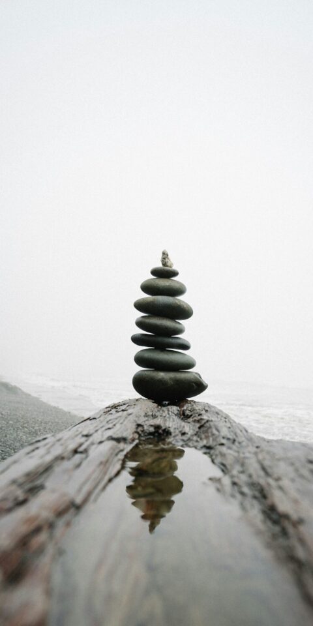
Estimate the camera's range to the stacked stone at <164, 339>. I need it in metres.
0.45 m.
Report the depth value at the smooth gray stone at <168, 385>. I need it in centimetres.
43 cm.
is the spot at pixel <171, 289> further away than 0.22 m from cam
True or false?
True.
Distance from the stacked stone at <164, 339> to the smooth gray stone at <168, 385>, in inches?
2 in.
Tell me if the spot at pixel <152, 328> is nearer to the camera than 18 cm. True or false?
False.
